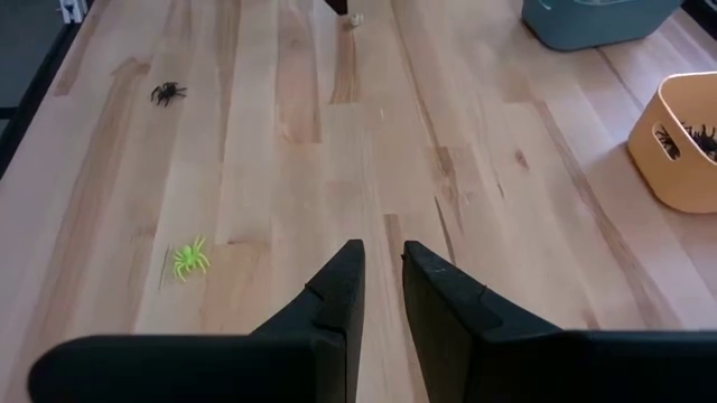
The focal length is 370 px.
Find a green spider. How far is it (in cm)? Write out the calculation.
Position in the image: (191, 259)
Edge pixels: (174, 267), (204, 254)
Size in the image = √((204 − 174)² + (267 − 254)²) = 33 px
Real size ≈ 2.3 cm
Depth = focal length × real size / size in the image = 370 × 2.3 / 33 = 25.8 cm
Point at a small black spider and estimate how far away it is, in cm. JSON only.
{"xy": [168, 91], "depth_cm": 36.4}
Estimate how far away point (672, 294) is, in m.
0.251
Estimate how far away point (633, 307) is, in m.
0.247
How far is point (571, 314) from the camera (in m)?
0.245
